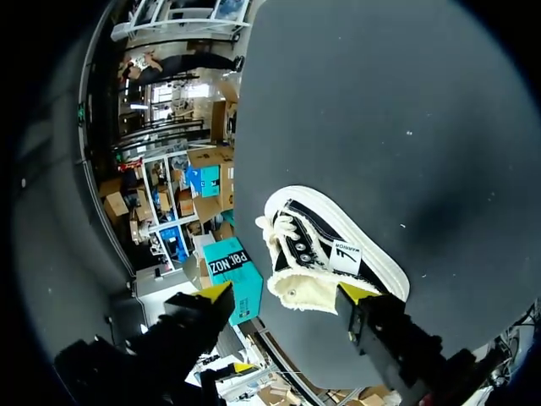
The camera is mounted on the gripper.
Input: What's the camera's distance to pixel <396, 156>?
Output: 14.9 centimeters
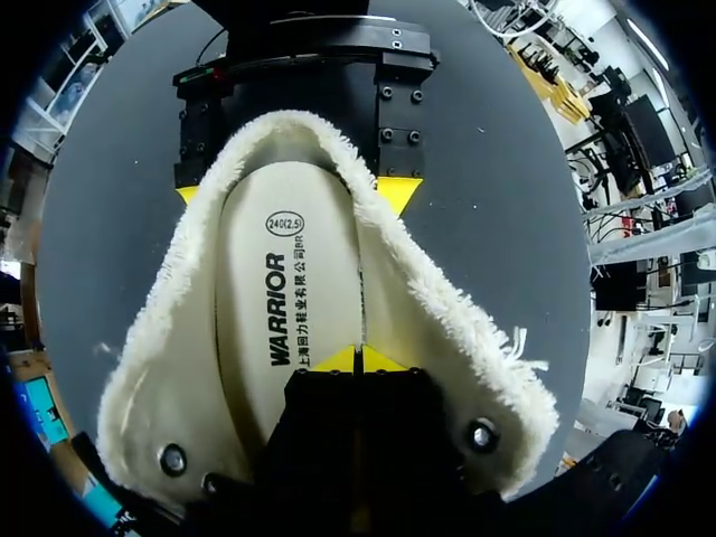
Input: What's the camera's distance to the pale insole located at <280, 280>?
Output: 9.7 centimeters
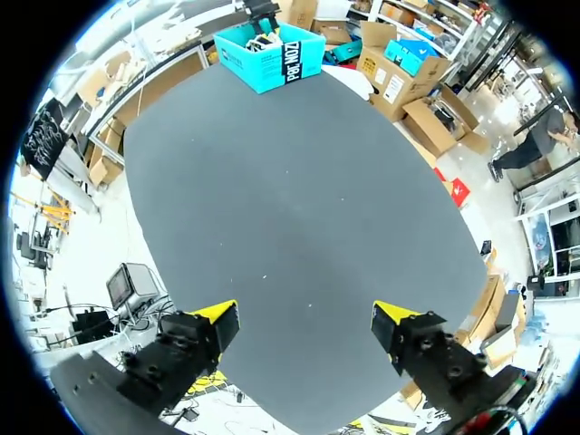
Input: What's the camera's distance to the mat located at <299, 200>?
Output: 36.7 centimeters
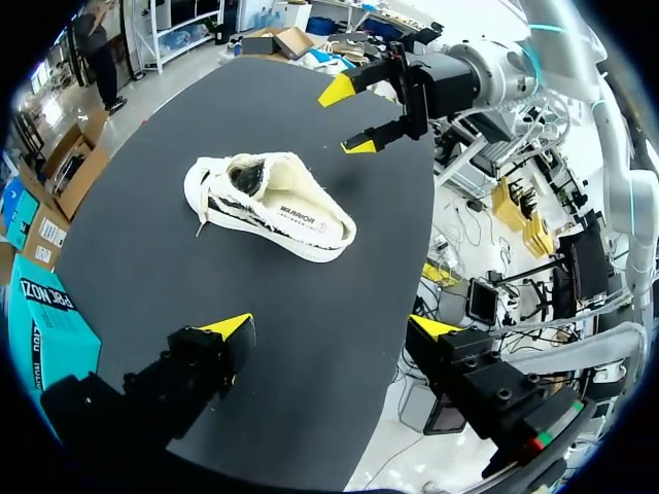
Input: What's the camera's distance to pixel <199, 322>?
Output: 23.7 centimeters
